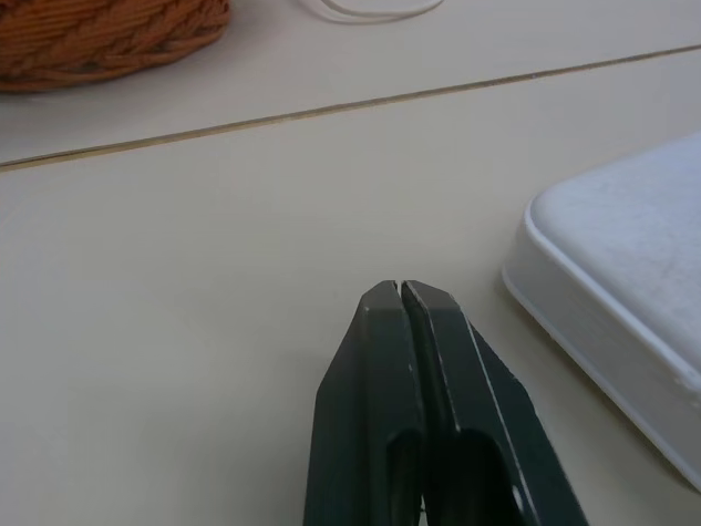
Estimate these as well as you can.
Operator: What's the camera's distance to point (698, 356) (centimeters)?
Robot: around 7.7 centimeters
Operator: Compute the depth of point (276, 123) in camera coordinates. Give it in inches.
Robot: around 7.0 inches
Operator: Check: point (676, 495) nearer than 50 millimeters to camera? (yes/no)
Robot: no
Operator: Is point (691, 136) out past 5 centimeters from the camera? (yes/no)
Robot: yes
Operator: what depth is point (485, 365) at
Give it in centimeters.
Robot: around 6.6 centimeters
